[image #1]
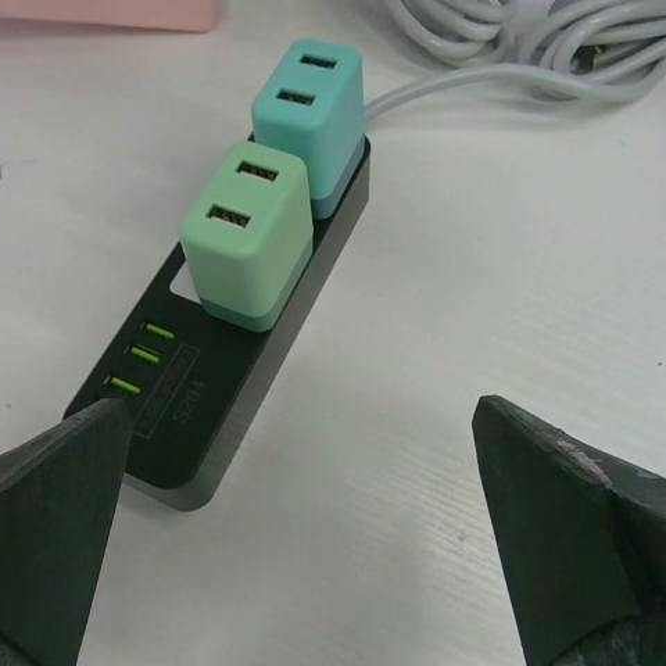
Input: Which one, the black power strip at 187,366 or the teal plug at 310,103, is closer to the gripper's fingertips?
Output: The black power strip.
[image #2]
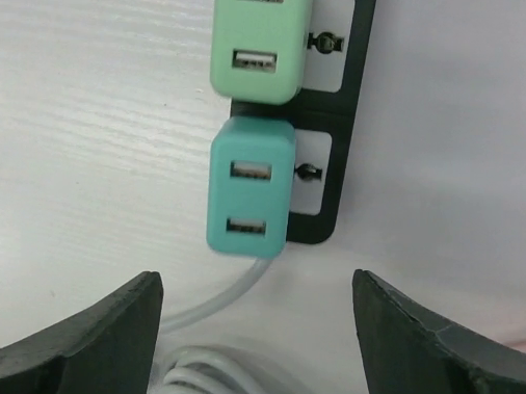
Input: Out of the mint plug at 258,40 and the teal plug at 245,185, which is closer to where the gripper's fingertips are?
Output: The teal plug.
